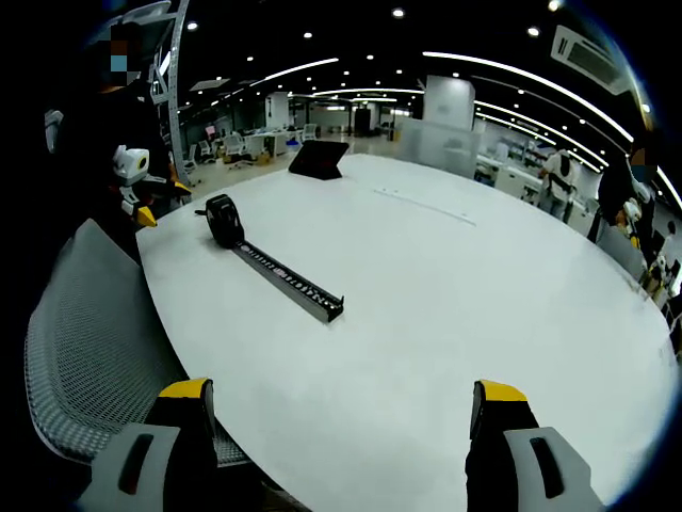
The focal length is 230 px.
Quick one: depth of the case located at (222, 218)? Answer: It's roughly 33.6 cm from the lens.
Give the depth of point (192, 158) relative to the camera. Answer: Somewhere near 374.0 cm.
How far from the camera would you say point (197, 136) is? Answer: 404.8 cm from the camera.
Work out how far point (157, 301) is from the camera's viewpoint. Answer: Maybe 24.3 cm.
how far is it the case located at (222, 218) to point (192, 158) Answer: 523.2 cm or so.
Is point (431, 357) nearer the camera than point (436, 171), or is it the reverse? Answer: point (431, 357)
